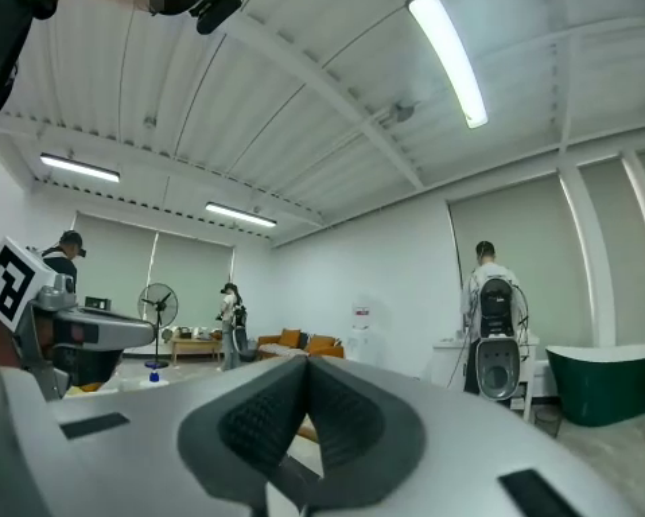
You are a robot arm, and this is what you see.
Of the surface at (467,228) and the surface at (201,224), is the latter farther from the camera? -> yep
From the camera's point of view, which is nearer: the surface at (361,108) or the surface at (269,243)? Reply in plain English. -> The surface at (361,108) is closest.
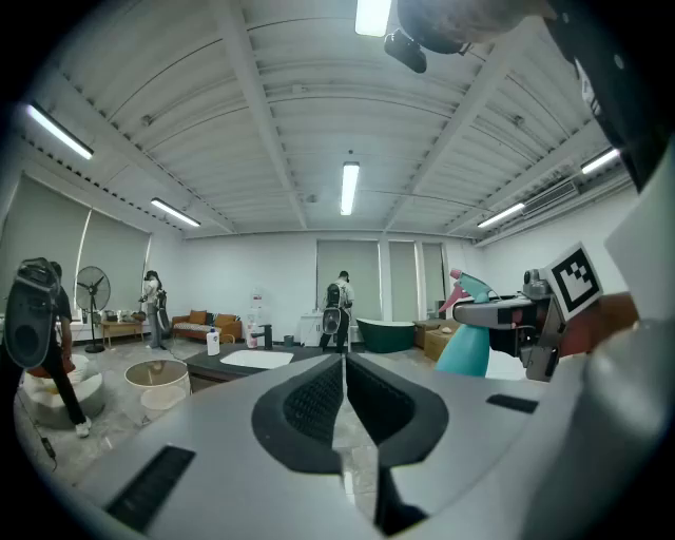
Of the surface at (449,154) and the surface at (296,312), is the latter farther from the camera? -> yep
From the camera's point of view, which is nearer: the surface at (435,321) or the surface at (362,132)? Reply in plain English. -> The surface at (362,132) is closest.
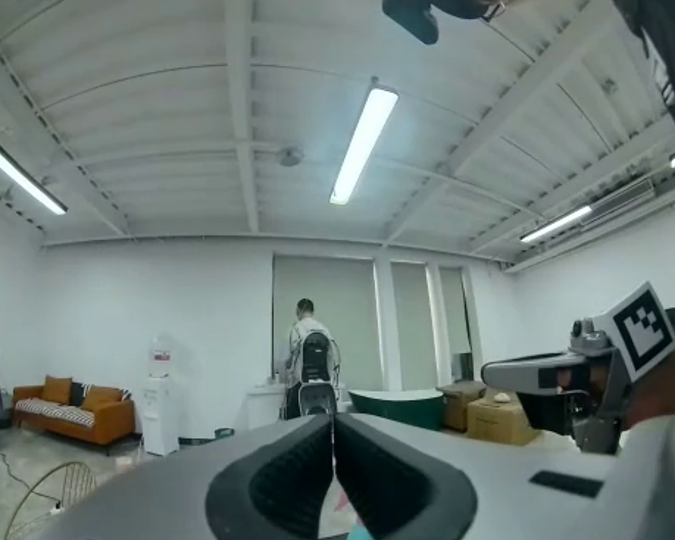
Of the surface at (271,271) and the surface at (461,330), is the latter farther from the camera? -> yep
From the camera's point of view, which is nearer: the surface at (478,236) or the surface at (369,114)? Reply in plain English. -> The surface at (369,114) is closest.
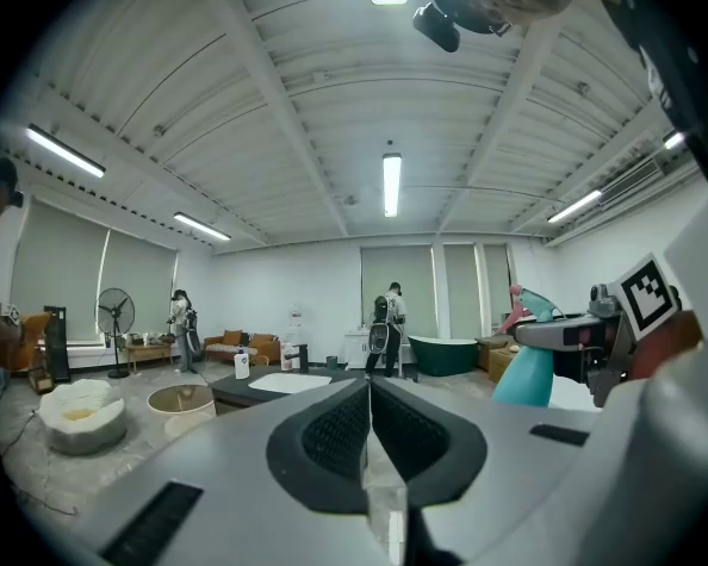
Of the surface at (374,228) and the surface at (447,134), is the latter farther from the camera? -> nope
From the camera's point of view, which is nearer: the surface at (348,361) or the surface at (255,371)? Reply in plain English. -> The surface at (255,371) is closest.
